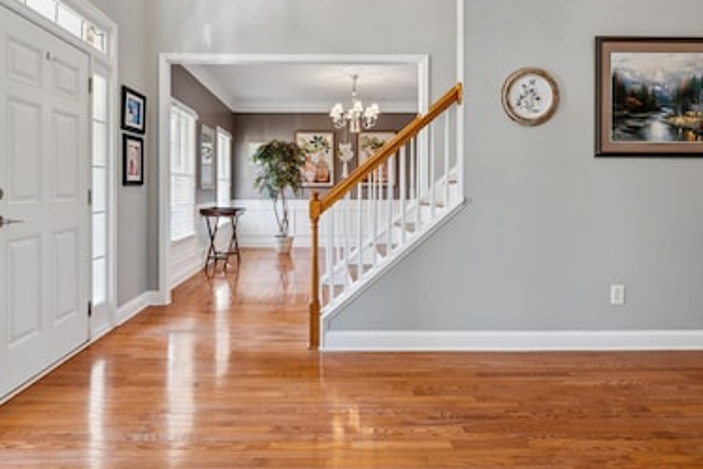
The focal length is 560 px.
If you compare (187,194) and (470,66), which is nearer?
(470,66)

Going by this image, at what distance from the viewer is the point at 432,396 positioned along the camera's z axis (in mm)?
2883

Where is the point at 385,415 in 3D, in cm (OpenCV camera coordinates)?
(15, 83, 264)

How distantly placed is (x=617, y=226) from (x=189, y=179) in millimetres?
5023

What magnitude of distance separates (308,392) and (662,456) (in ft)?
5.12

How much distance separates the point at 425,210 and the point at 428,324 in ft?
2.58

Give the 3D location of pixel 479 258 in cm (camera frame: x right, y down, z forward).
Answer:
(81, 15, 363)

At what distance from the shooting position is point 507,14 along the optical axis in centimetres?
353

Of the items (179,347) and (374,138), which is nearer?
(179,347)

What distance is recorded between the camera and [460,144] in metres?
3.62

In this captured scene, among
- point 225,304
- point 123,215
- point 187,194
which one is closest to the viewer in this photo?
point 123,215

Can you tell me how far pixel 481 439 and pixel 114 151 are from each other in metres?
3.11

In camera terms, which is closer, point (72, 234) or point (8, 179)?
point (8, 179)

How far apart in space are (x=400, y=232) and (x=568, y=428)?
1.51 metres

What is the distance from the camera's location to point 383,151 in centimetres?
344

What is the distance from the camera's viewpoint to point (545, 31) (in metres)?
3.55

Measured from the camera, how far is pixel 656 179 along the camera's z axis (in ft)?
12.0

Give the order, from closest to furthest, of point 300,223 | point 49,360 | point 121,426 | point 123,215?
point 121,426
point 49,360
point 123,215
point 300,223

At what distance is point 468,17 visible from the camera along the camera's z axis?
353 centimetres

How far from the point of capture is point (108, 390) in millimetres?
2883

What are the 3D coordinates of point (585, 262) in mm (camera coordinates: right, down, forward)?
(1483, 169, 3663)

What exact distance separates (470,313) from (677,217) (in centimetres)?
146

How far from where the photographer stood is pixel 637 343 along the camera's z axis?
12.2 ft
